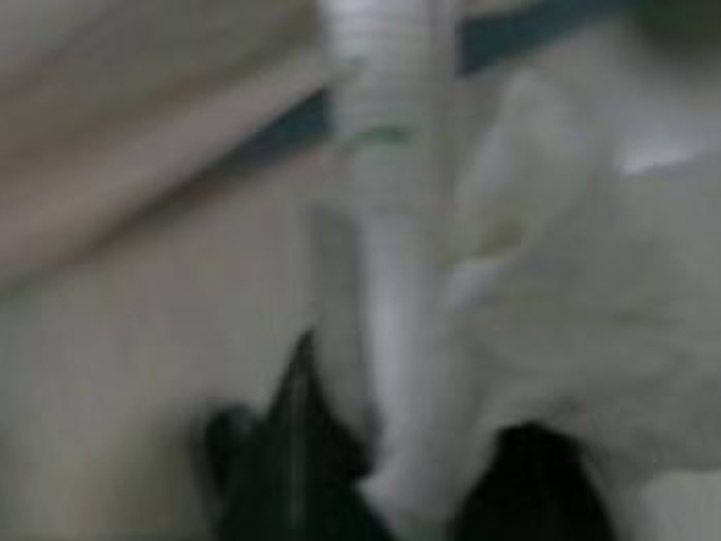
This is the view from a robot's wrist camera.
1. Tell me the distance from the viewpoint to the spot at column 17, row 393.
Close to 0.839 metres.
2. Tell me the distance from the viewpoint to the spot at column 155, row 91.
Close to 0.393 metres.
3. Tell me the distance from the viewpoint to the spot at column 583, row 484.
Close to 0.070 metres.
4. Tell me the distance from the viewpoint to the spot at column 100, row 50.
Close to 0.347 metres.
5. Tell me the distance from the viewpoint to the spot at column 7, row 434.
Close to 0.842 metres.
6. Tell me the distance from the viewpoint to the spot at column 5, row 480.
Close to 0.842 metres.
